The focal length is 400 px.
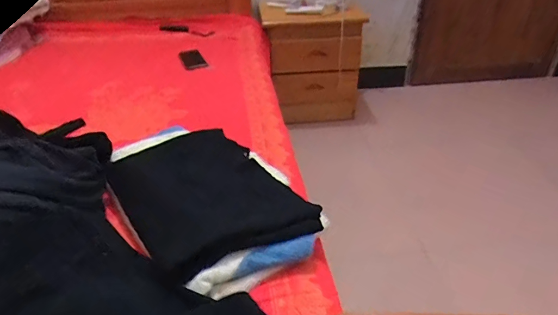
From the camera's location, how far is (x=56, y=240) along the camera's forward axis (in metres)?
0.569

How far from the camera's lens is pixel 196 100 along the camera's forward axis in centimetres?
114.2

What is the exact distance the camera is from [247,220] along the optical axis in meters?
0.624

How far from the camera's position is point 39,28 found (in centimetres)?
161.0

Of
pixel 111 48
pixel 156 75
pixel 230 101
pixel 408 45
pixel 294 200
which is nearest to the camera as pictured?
pixel 294 200

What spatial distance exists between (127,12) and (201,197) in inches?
53.04

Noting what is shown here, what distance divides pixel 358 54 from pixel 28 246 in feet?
4.996

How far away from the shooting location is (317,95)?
1796mm

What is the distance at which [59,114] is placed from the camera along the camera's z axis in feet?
3.681

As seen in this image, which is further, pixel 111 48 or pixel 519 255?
pixel 519 255

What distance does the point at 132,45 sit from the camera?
1.516 m

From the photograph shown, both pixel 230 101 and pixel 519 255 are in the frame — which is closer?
pixel 230 101

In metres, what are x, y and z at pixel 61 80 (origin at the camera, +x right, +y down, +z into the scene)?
(-0.681, -0.239, 1.253)

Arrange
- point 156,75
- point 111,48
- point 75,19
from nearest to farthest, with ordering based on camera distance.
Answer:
point 156,75
point 111,48
point 75,19

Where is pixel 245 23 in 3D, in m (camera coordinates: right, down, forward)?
(-0.143, -0.560, 1.681)

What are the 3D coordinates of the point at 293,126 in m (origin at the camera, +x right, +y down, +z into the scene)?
(0.072, -0.152, 1.944)

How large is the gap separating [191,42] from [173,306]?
48.31 inches

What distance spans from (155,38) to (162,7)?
0.726 ft

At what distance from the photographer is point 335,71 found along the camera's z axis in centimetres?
170.7

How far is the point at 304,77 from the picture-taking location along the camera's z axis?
1.721 m

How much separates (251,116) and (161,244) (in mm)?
511

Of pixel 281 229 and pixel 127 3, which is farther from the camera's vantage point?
pixel 127 3

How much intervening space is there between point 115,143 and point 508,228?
1696mm
